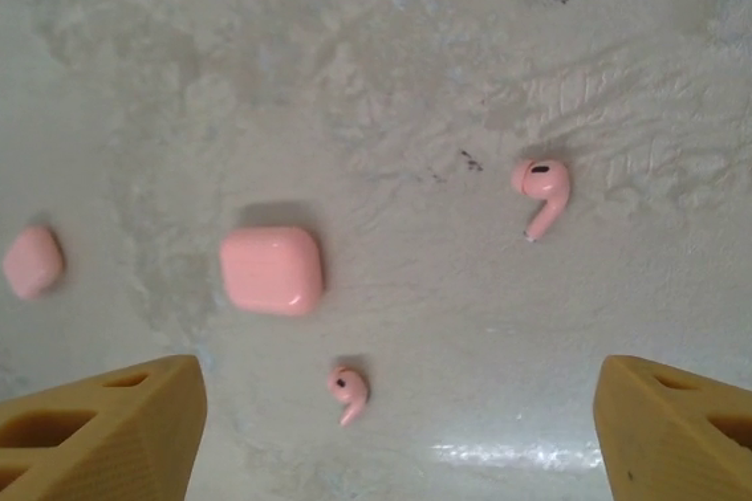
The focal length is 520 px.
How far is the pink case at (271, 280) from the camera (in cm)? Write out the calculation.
Actual size: about 4.3 cm
Opposite edges: (271, 227), (271, 313)
Size in the image = 313 - 227 = 86 px
Depth = focal length * actual size / size in the image = 520 * 4.3 / 86 = 26.0 cm
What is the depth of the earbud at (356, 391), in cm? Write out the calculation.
Actual size: about 1.6 cm
Opposite edges: (336, 398), (367, 388)
Size in the image = sqrt((367 - 336)^2 + (398 - 388)^2) = 33 px
Depth = focal length * actual size / size in the image = 520 * 1.6 / 33 = 25.2 cm
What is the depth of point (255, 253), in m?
0.258
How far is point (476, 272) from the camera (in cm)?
22.0
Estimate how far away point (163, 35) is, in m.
0.301
